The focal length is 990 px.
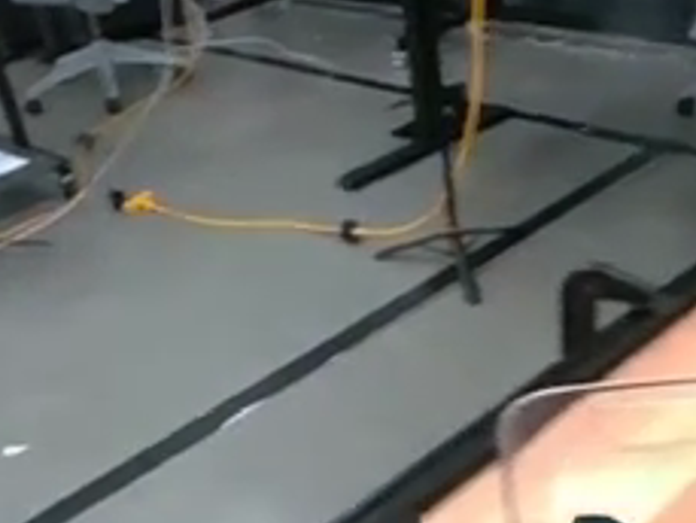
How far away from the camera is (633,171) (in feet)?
9.721

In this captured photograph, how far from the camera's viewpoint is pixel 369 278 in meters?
2.613

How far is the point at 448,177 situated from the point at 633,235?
0.531 metres

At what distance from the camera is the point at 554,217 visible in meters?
2.769

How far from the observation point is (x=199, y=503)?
1.889m

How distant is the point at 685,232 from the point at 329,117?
1.576 meters

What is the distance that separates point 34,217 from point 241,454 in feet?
5.161

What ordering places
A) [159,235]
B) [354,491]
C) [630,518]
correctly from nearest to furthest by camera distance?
[630,518]
[354,491]
[159,235]

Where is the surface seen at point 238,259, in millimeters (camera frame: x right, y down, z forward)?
(-305, 2, 2825)

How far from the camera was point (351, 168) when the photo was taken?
3.296m

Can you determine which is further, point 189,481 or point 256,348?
point 256,348

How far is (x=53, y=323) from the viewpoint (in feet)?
8.674

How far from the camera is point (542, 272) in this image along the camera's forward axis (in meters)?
2.513

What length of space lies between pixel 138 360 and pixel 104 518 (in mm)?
590

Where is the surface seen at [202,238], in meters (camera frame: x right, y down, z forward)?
(-0.429, -0.061, 2.984)

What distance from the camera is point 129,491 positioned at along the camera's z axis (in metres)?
1.962

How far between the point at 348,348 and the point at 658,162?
4.167ft

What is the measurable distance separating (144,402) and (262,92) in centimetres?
211.2

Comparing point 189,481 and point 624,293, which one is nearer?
point 624,293

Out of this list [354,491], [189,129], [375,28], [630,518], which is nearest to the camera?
[630,518]

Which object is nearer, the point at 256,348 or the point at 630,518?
the point at 630,518

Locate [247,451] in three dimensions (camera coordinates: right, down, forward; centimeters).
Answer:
(-20.6, 39.4, 201.9)

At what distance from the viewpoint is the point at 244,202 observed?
10.468ft
